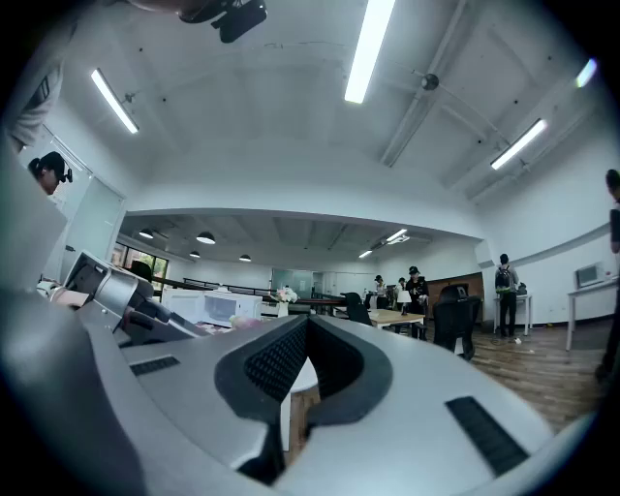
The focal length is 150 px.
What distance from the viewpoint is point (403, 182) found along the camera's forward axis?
93.91 inches

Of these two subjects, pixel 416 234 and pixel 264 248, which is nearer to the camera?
pixel 416 234

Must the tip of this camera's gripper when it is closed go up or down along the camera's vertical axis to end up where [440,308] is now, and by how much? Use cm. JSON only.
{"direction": "down", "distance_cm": 48.2}

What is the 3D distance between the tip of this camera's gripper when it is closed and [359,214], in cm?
221.0

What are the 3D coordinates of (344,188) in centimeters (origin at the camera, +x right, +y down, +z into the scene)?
(52.4, -93.4, 223.2)

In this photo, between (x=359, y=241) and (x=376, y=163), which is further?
(x=359, y=241)

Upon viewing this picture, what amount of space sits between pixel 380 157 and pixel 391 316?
109.60 inches

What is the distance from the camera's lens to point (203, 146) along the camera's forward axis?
7.232ft

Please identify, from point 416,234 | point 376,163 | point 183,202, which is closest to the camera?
point 183,202

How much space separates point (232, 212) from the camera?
6.846 feet

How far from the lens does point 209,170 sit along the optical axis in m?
2.128

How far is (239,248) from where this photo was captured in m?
5.163

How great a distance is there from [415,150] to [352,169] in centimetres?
125.4

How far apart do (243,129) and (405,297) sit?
3.900 metres

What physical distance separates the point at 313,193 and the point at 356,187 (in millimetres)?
728

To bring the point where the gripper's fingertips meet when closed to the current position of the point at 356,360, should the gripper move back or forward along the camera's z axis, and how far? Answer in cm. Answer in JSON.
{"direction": "back", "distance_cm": 4.8}

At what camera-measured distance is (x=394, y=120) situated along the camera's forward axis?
1.670 m

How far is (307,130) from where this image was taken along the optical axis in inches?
82.33

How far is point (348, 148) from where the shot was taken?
7.775 ft

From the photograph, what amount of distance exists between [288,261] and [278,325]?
521.1cm

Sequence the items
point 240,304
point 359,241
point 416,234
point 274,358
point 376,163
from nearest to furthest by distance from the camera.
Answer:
point 274,358 → point 240,304 → point 376,163 → point 416,234 → point 359,241

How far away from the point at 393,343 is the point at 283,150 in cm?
287.2

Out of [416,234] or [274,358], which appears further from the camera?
[416,234]

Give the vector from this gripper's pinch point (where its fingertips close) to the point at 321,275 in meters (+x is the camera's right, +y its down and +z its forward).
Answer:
(0.340, 0.998, 5.049)

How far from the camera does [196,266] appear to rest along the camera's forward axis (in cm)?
485.7

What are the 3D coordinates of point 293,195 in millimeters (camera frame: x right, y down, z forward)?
(-283, -771, 2121)

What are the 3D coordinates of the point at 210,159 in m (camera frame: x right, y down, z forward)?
(-1.887, -1.626, 2.169)
